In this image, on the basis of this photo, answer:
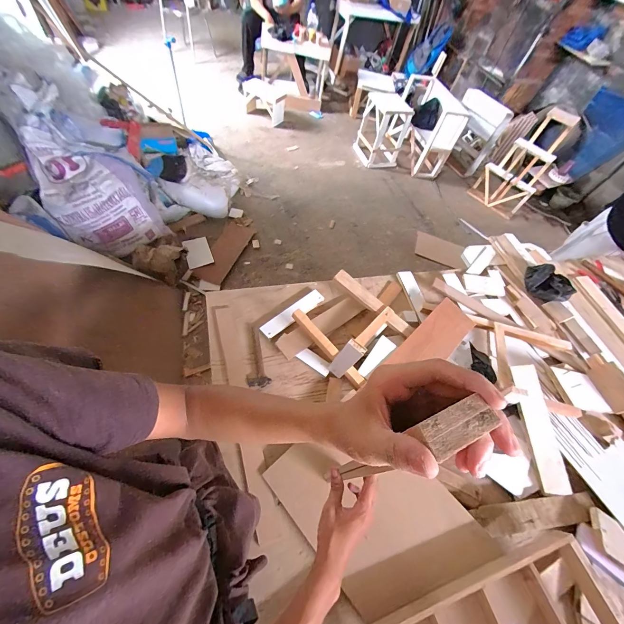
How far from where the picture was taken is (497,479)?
2.477 ft

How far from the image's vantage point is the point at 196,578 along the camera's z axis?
0.342 meters

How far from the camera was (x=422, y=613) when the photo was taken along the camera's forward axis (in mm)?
536

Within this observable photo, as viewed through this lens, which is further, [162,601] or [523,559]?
[523,559]

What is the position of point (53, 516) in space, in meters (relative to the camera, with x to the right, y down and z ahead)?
(-0.188, 0.149, 0.208)

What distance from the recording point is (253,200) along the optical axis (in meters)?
2.333

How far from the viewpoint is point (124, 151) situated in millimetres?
1776

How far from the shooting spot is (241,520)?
0.492 metres

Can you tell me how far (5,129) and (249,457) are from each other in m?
1.930

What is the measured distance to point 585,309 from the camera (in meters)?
1.144

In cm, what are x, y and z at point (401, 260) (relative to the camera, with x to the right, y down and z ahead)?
(71.7, -41.1, 230.1)

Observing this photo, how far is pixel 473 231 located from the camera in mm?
2535

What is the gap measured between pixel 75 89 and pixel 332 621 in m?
2.646

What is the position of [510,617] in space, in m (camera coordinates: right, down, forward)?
(0.398, 0.611, 0.572)

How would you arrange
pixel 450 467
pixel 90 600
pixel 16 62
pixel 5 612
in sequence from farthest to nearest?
1. pixel 16 62
2. pixel 450 467
3. pixel 90 600
4. pixel 5 612

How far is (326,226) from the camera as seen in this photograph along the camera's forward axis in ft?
7.493

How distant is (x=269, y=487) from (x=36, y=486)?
549mm

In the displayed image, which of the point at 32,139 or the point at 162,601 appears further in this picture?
the point at 32,139

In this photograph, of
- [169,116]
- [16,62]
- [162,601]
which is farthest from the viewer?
[169,116]

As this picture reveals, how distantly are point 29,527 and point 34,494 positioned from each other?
0.020 metres

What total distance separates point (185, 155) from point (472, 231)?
2422 mm

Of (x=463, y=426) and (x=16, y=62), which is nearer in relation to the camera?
(x=463, y=426)

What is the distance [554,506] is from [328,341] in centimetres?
70.1
